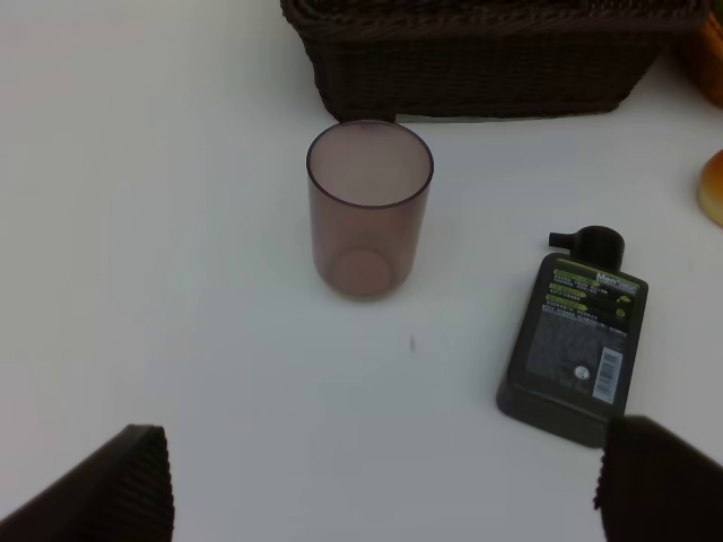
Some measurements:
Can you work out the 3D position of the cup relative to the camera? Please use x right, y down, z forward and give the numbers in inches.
[0.1, -2.6, 16.3]
